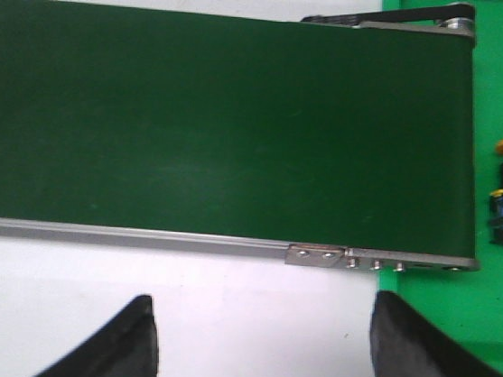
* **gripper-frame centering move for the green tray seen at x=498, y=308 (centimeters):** right 16.5, down 10.9
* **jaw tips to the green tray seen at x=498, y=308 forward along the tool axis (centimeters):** 17.2
